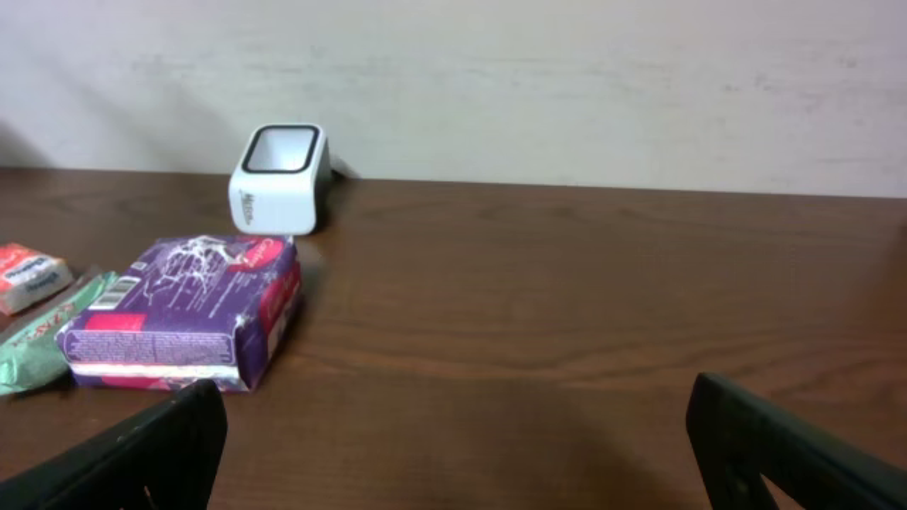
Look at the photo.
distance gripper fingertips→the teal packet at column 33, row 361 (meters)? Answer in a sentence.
The teal packet at column 33, row 361 sits 0.320 meters from the gripper's fingertips.
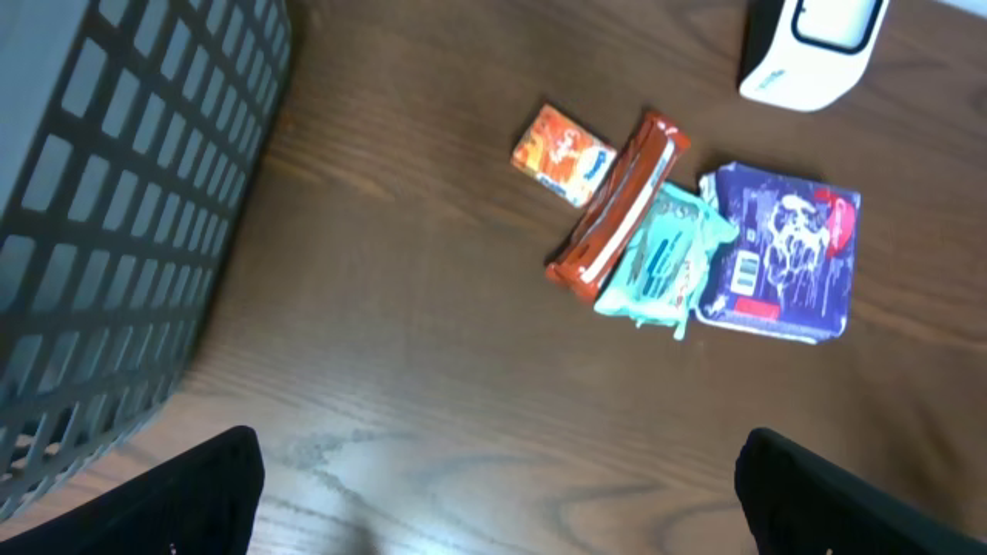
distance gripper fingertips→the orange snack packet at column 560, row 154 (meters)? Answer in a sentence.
The orange snack packet at column 560, row 154 sits 0.350 meters from the gripper's fingertips.
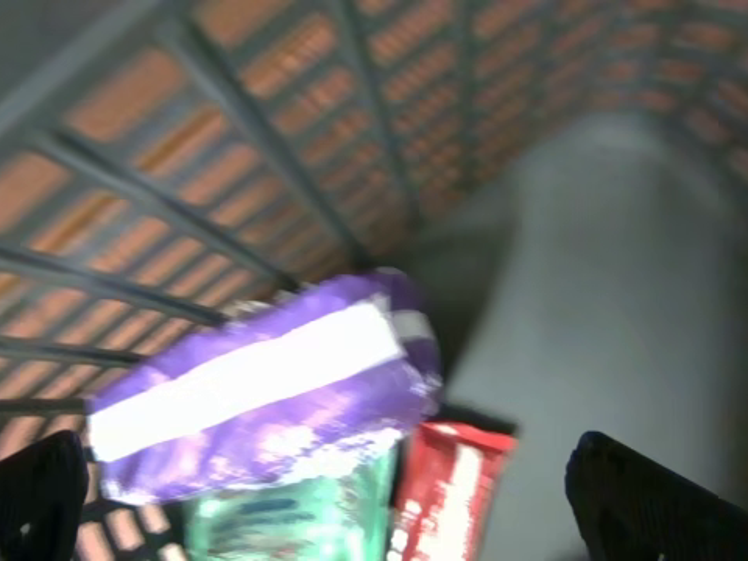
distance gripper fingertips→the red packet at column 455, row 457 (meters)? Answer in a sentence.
The red packet at column 455, row 457 sits 0.199 meters from the gripper's fingertips.
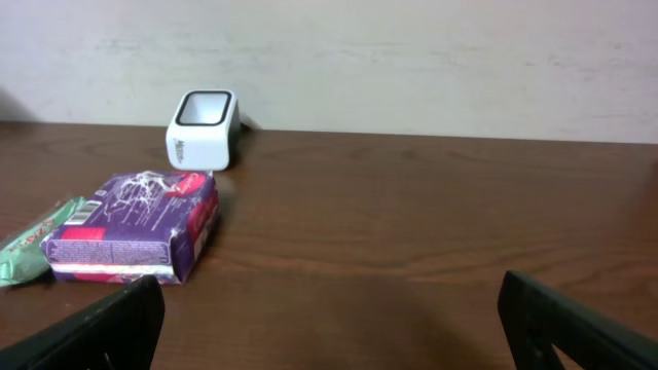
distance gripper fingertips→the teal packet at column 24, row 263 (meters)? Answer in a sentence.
The teal packet at column 24, row 263 sits 0.320 meters from the gripper's fingertips.
